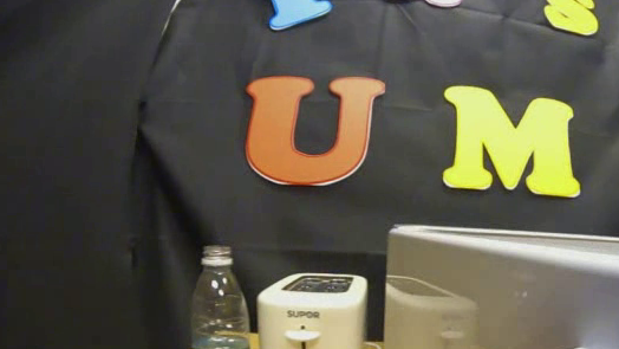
**Question:** Can you measure the spot at <591, 112> to the spot at <445, 200> (metres)? Round it.
**Answer:** 0.48

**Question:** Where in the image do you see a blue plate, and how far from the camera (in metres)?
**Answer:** not in this picture

**Question:** which is nearer, the spot at <199, 327> or the spot at <221, 1>
**Answer:** spot at <199, 327>

**Question:** Check whether the camera can see a white toaster.
**Answer:** yes

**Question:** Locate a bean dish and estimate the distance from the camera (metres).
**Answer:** no bean dish visible

